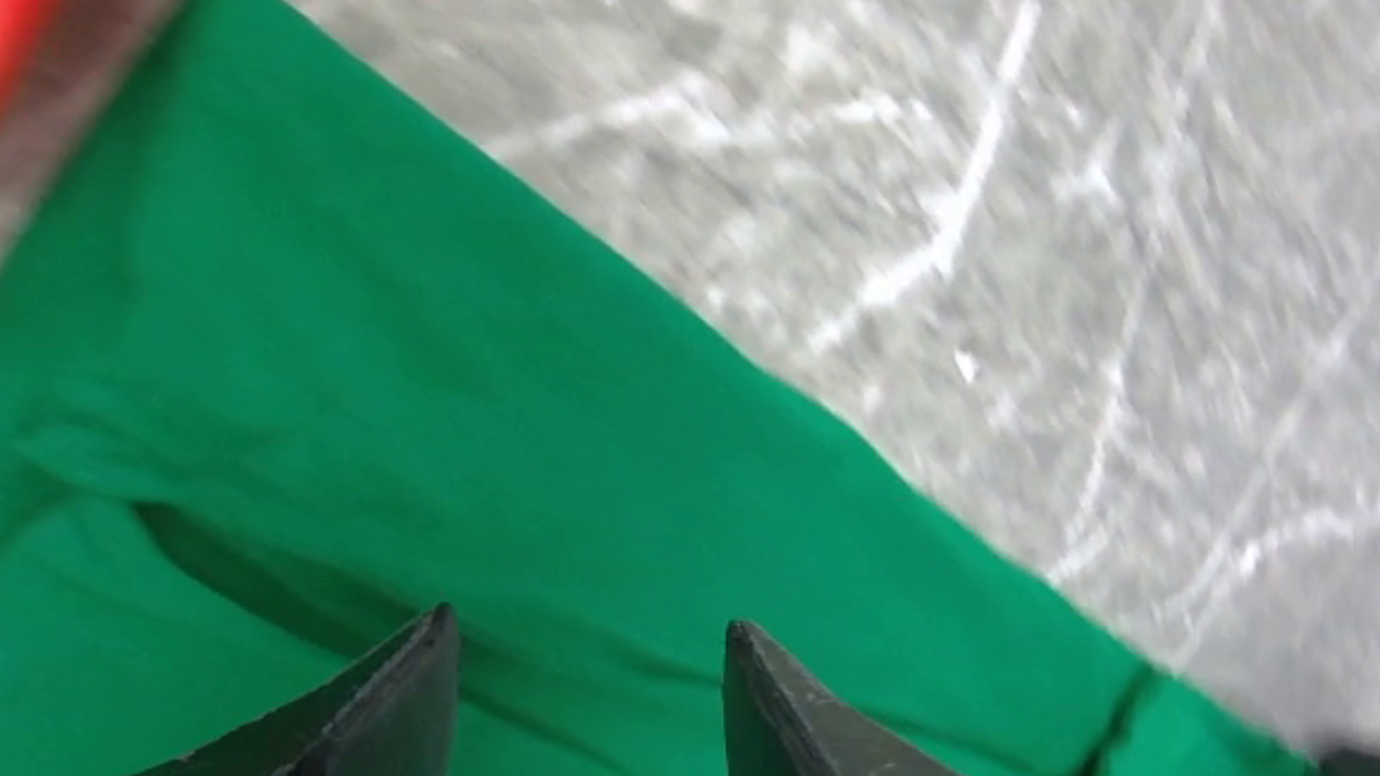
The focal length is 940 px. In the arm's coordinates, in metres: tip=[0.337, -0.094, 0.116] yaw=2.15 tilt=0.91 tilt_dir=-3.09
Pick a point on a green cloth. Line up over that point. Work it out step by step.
Green cloth: pixel (292, 383)
Where the gripper would land: (389, 550)
Gap right in the picture ≈ -0.022 m
Gap up in the picture ≈ 0.041 m
Picture right, in the arm's axes = (cos(yaw), sin(yaw)) = (cos(2.15), sin(2.15)) = (-0.547, 0.837)
Picture up, in the arm's axes = (-sin(yaw), cos(yaw)) = (-0.837, -0.547)
Move = gap right × picture right + gap up × picture up = -0.022 × (-0.547, 0.837) + 0.041 × (-0.837, -0.547) = (-0.022, -0.041) m
Goal = tip + move = (0.337, -0.094) + (-0.022, -0.041) = (0.315, -0.135) m
Length of the move = √((-0.022)² + (-0.041)²) = 0.047 m
Already lined up (within 0.02 m)? 0.047 ≥ 0.02, so no
